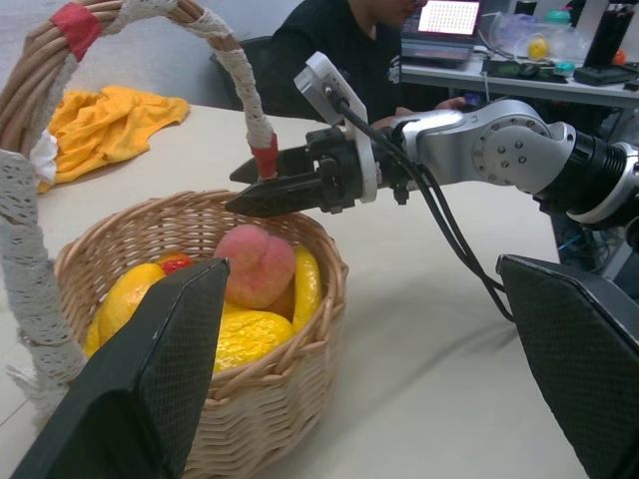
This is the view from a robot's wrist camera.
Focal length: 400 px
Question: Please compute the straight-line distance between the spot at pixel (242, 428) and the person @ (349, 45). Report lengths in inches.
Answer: Looks like 34.3 in.

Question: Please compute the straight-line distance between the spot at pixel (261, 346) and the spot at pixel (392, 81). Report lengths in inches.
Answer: Looks like 33.4 in.

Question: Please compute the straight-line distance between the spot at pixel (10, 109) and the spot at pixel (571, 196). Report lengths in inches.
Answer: Looks like 13.2 in.

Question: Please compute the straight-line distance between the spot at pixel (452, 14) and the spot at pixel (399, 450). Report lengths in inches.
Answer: Looks like 51.7 in.

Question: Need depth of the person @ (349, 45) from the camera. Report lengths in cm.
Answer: The camera is 88.1 cm from the person @ (349, 45).

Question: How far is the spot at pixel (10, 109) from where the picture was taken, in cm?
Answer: 13.2 cm from the camera.

